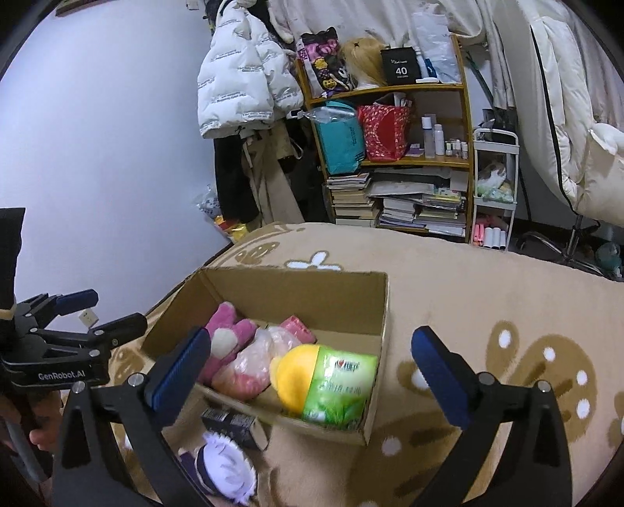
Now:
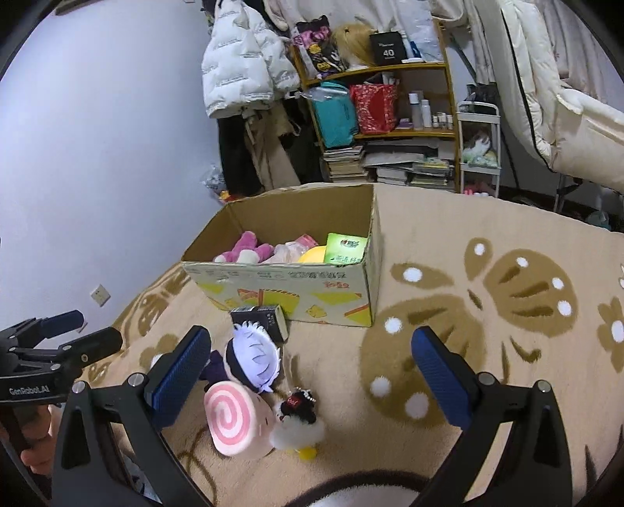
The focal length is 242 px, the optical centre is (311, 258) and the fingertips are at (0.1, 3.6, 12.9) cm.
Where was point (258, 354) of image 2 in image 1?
[230, 474]
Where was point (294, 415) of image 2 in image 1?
out of view
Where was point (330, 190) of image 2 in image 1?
[329, 273]
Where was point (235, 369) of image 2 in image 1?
[207, 481]
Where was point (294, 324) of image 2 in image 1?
[275, 431]
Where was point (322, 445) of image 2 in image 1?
out of view
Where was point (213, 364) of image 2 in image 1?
[185, 464]
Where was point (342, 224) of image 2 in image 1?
[342, 315]
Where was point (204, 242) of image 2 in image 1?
[175, 311]
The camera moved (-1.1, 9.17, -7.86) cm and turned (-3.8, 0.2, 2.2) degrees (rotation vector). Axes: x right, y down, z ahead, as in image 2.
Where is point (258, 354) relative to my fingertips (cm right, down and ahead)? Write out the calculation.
Same point in image 1: (230, 474)
Lens distortion: too large to triangulate
Depth by eye ≈ 23.7 cm
Right of the camera ≈ -5.6 cm
Down from the camera ≈ 10.1 cm
From the fingertips = (right, down, depth) - fingertips = (-5.6, 10.1, 23.7) - (0.1, 3.6, 12.9) = (-5.7, 6.5, 10.8) cm
Would the fingertips close on that exact spot? no
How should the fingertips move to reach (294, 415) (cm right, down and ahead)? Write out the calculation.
Same point in image 1: out of view, so can't triangulate
Depth by eye ≈ 18.4 cm
Right of the camera ≈ -1.5 cm
Down from the camera ≈ 14.2 cm
From the fingertips = (right, down, depth) - fingertips = (-1.5, 14.2, 18.4) - (0.1, 3.6, 12.9) = (-1.6, 10.6, 5.5) cm
Would the fingertips close on that exact spot? no
